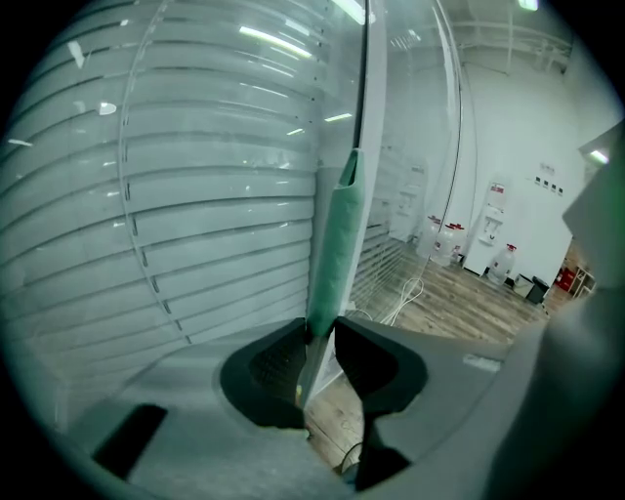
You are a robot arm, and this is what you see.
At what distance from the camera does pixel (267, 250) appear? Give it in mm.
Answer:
135 mm.
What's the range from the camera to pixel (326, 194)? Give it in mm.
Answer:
146 mm.
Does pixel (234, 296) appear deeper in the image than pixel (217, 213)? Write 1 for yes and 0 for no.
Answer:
1
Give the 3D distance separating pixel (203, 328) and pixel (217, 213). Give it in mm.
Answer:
113 mm.
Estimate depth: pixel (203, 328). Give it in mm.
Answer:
113 mm.
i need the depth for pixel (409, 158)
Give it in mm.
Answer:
247 mm.
